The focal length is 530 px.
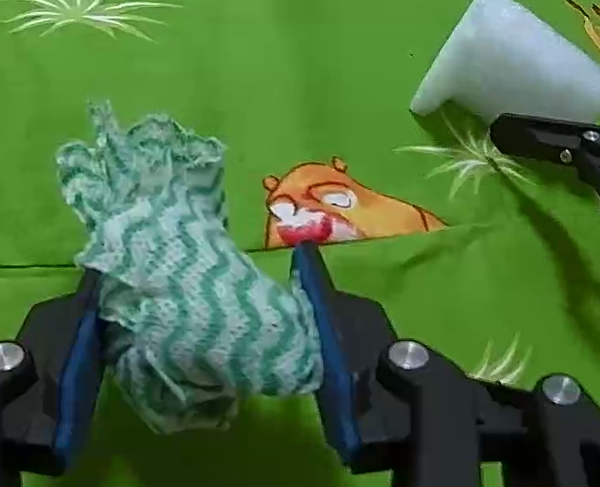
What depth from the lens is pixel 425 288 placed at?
0.590 feet

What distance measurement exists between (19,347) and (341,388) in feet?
0.168

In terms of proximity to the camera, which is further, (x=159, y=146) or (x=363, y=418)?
(x=159, y=146)

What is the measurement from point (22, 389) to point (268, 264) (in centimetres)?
9.8

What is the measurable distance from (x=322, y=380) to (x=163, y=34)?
172 mm

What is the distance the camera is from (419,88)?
9.40 inches

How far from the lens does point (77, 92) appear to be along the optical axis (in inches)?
6.80

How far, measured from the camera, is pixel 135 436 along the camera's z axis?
4.82 inches

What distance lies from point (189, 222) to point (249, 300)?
21 mm

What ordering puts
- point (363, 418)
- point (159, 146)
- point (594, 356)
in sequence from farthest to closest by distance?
1. point (594, 356)
2. point (159, 146)
3. point (363, 418)

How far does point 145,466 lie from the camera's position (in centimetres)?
11.9

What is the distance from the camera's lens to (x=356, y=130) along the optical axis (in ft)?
0.697

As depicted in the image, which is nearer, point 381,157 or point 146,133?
point 146,133

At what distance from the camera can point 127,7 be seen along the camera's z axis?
0.208m

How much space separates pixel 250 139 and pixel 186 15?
7.7 cm

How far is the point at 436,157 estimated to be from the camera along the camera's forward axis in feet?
0.725

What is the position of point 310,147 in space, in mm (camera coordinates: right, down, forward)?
(4, -36, 197)

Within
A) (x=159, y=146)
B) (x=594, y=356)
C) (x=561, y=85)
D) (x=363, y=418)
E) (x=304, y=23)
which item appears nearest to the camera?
(x=363, y=418)

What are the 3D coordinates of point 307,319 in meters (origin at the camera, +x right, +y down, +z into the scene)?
(0.002, 0.014, 0.099)

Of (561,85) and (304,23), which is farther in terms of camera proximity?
(304,23)

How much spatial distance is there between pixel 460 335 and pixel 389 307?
0.028 metres

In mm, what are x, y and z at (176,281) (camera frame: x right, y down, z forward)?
(-22, 7, 93)

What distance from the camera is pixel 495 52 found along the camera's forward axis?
21.8 cm
